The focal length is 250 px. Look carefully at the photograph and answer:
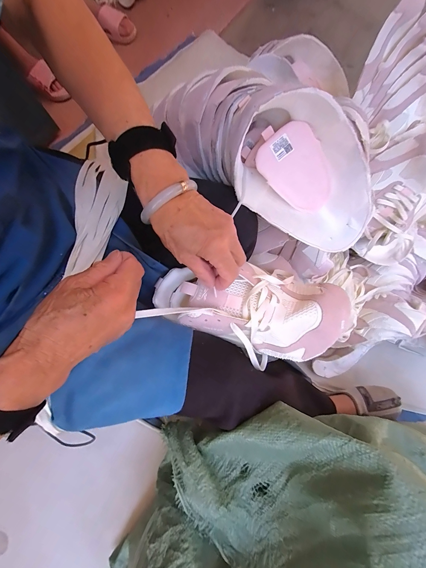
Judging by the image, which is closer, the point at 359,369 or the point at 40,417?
the point at 40,417

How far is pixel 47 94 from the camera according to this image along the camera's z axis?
834 millimetres

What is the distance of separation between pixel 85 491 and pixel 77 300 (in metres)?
0.71

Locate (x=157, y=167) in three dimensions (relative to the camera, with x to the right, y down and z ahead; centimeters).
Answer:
(-5.2, -10.9, 23.0)

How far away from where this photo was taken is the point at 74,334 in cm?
19.4

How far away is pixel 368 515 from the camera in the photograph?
9.18 inches

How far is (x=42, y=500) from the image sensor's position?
598 millimetres

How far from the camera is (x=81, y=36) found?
213mm

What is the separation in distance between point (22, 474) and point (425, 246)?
43.86 inches

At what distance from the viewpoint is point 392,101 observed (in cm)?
41.9

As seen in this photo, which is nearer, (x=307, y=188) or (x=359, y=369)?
(x=307, y=188)

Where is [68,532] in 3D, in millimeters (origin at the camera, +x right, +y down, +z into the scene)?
(-340, 585, 580)

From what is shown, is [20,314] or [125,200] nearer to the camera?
[20,314]

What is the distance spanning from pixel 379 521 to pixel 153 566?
29.2 cm

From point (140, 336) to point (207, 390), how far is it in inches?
4.96

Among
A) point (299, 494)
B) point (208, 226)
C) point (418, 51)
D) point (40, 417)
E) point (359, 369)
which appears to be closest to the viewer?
point (208, 226)

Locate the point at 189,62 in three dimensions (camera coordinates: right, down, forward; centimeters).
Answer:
(-8.4, -79.0, 87.8)

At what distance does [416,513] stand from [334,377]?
17.65 inches

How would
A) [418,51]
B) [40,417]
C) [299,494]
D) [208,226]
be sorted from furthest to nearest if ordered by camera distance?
[418,51], [299,494], [40,417], [208,226]

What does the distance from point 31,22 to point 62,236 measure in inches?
7.49

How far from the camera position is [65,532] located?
1.899 feet

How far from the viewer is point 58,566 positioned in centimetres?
55.2

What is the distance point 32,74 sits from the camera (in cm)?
80.4
